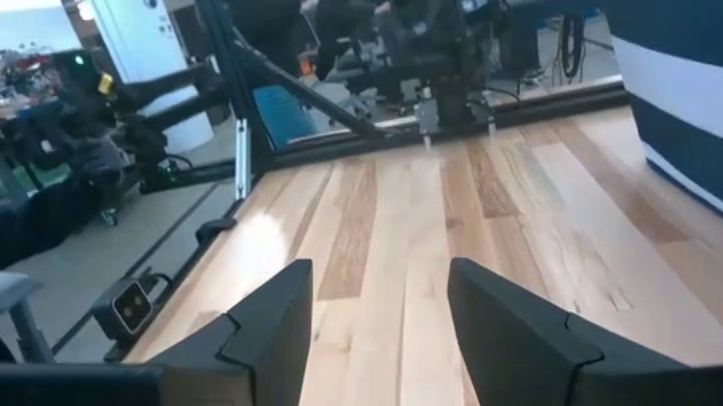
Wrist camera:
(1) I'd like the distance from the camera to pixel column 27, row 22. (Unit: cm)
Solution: 337.4
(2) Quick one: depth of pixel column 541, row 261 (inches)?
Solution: 16.2
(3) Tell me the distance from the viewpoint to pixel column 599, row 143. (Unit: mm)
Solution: 604
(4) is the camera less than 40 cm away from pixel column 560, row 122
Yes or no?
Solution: no
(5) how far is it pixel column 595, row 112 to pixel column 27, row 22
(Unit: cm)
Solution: 431.5
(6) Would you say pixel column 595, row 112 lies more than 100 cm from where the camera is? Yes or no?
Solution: no
